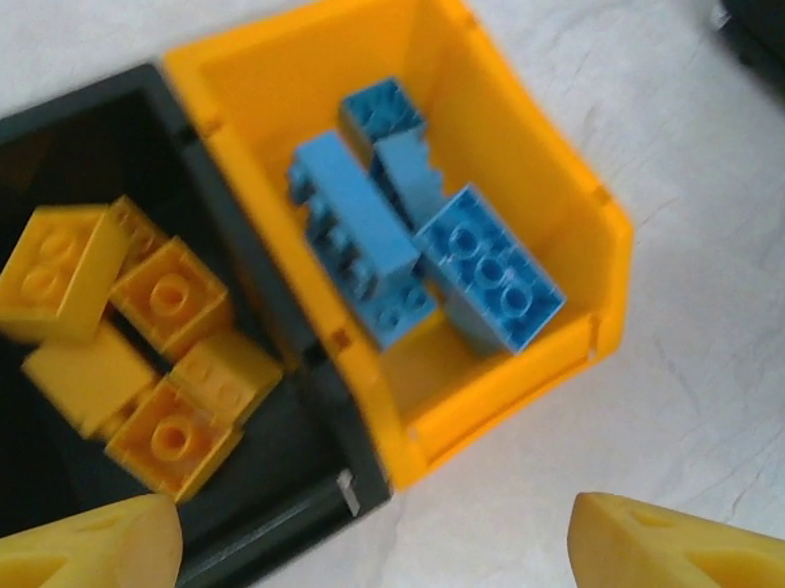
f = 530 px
Centering the tool tip on the yellow-orange bin at column 540, row 175 calls for a sideways translation of 7 centimetres right.
Depth-wise, along the approach, the yellow-orange bin at column 540, row 175 lies in front of the fingers by 15 centimetres.
